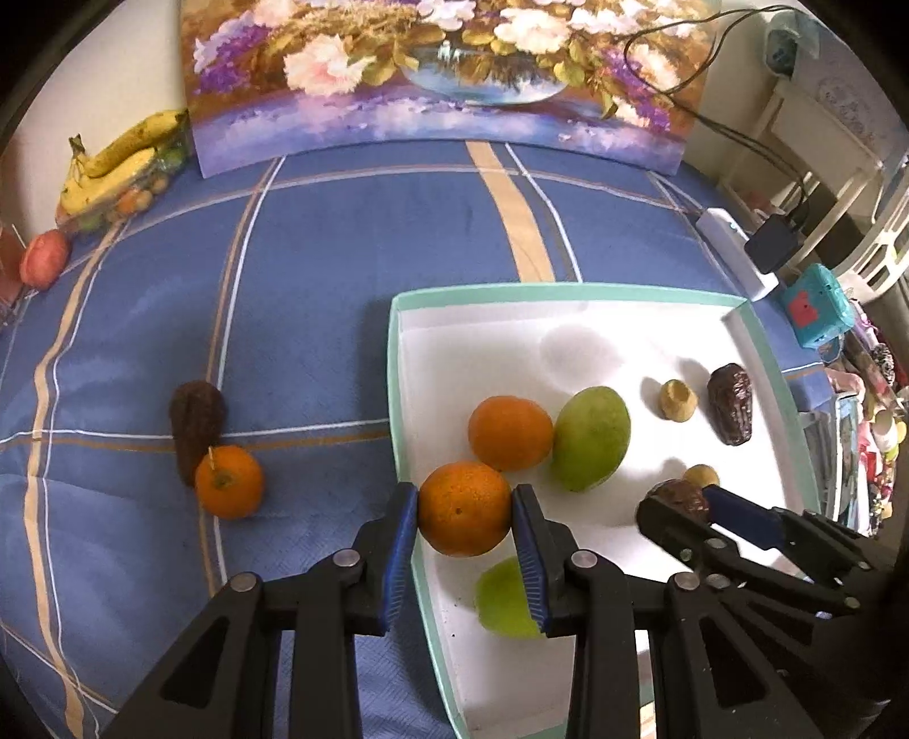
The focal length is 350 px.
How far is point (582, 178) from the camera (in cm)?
28.5
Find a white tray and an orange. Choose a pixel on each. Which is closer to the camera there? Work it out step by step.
White tray: at (538, 342), depth: about 19.8 cm
Orange: at (465, 498), depth: about 10.7 cm
Depths: 10.7 < 19.8
Answer: orange
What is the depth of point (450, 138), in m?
0.286
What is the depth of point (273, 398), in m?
0.169
